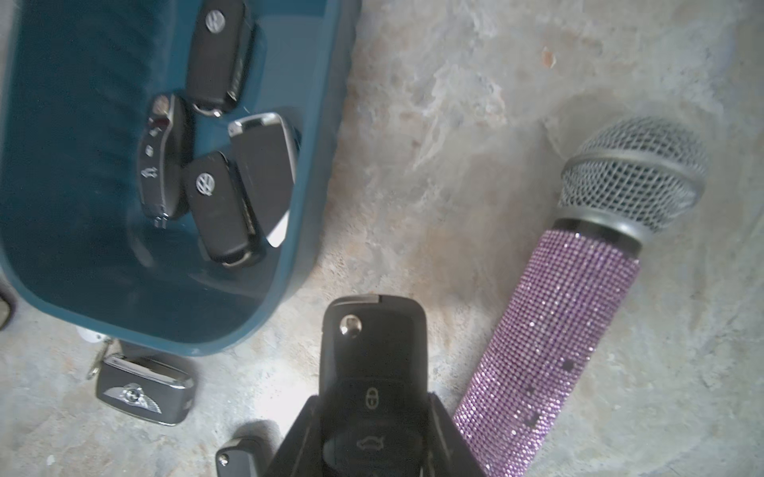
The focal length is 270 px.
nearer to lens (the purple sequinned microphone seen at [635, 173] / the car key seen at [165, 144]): the purple sequinned microphone
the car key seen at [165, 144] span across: 3.2 cm
